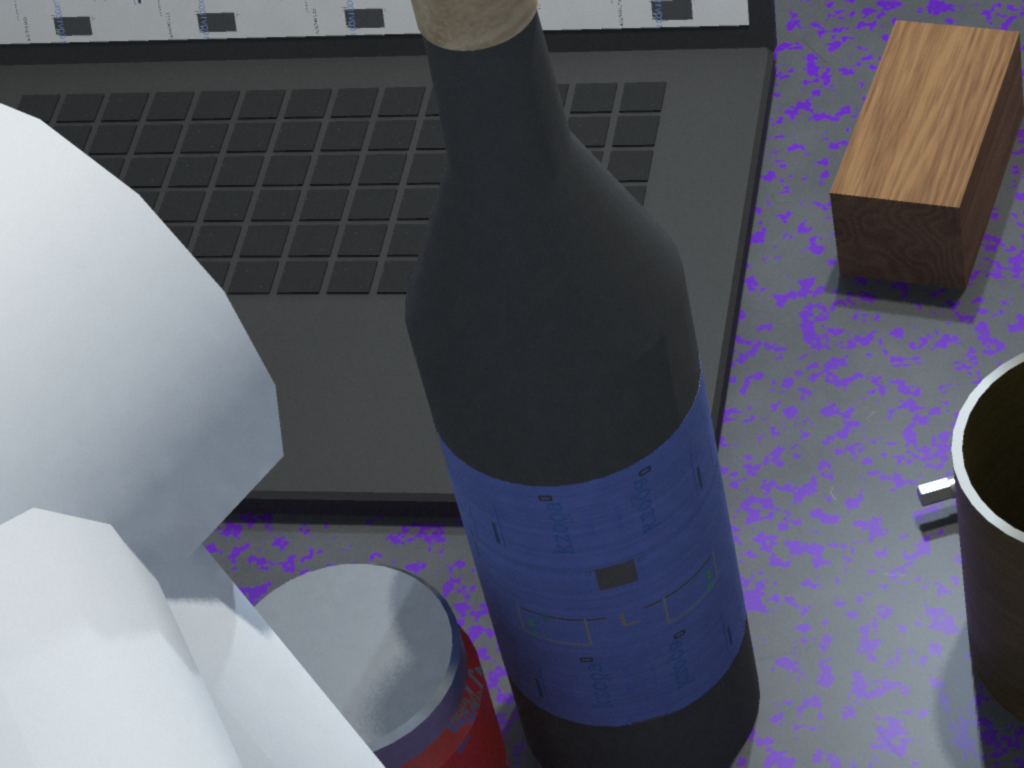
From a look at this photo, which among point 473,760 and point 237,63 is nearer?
point 473,760

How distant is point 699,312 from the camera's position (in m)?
0.977

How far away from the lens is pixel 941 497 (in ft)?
2.962

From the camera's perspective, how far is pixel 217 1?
3.633 ft

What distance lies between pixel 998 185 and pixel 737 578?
0.244 meters

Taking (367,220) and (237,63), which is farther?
(237,63)

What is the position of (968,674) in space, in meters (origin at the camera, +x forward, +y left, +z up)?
(0.868, -0.142, -0.090)

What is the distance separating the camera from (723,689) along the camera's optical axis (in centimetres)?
83.8

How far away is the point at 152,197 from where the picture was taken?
1.068 m

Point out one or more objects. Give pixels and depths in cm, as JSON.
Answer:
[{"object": "jar", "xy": [391, 664], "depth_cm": 78.3}]

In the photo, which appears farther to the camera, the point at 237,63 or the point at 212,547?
the point at 237,63

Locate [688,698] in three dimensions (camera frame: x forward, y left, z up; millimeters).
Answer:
(827, -52, -93)

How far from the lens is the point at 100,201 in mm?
516

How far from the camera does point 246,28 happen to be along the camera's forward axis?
3.640ft

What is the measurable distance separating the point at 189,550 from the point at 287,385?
17.59 inches

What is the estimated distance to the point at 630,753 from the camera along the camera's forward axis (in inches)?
33.00

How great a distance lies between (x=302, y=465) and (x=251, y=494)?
0.020 meters

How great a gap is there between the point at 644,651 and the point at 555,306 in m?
0.135
